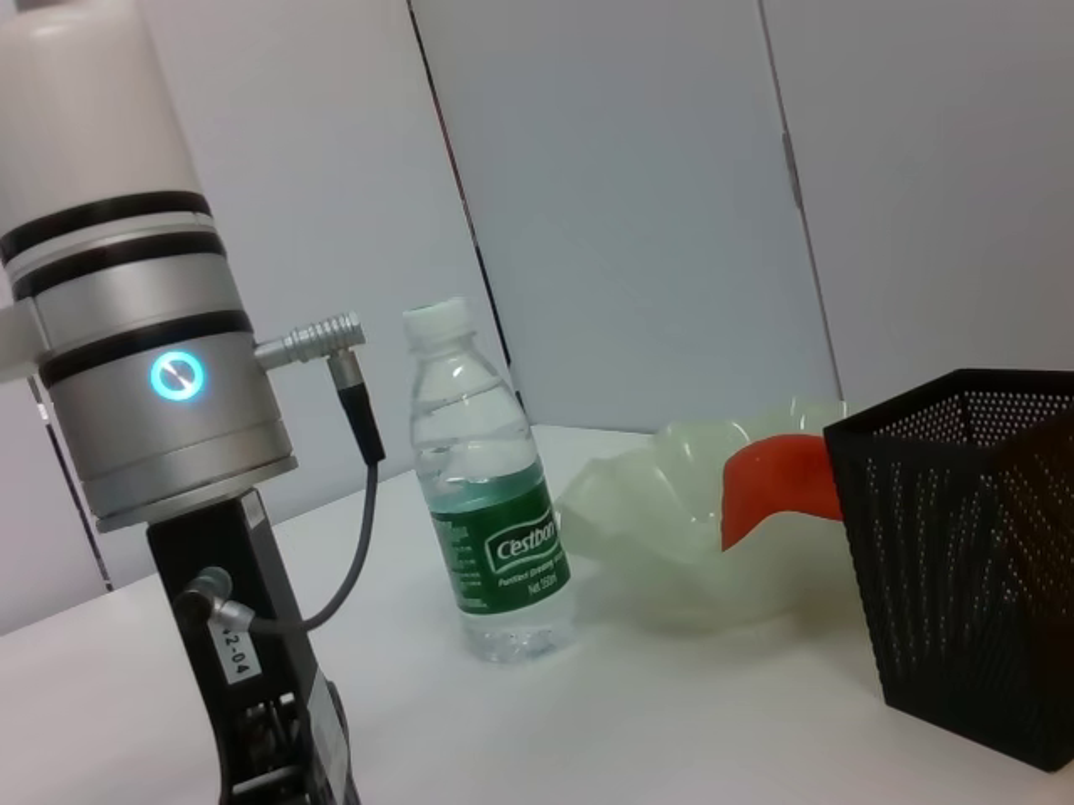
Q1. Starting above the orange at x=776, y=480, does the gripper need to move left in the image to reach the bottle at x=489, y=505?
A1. Yes

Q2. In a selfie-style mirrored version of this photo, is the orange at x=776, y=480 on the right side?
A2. No

